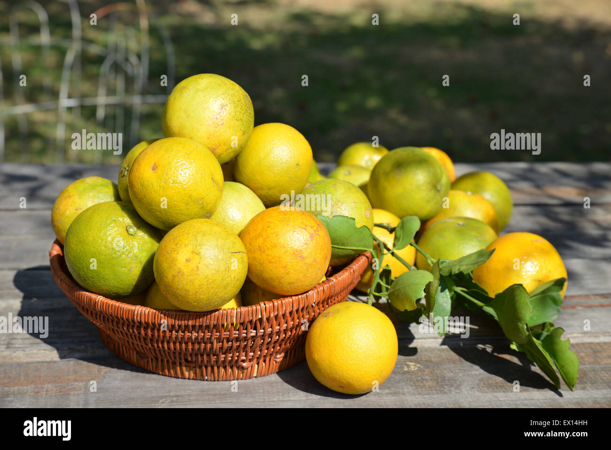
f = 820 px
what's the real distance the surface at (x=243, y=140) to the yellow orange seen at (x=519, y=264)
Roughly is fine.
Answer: The vector from the surface at (x=243, y=140) to the yellow orange seen at (x=519, y=264) has a length of 10 inches.
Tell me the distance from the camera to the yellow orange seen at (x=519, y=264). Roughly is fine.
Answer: The distance between the camera and the yellow orange seen at (x=519, y=264) comes out to 28 inches.
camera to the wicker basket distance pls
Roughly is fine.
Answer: Seen from the camera, the wicker basket lies at a depth of 24 inches.
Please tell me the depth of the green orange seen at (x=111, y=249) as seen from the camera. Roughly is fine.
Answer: The photo places the green orange seen at (x=111, y=249) at a depth of 24 inches.
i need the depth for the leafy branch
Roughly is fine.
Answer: The leafy branch sits 27 inches from the camera.
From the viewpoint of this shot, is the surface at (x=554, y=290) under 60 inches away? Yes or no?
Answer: Yes.
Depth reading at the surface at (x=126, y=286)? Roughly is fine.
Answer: From where the picture was taken, the surface at (x=126, y=286) is about 25 inches away.
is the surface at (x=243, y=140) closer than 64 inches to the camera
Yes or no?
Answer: Yes.
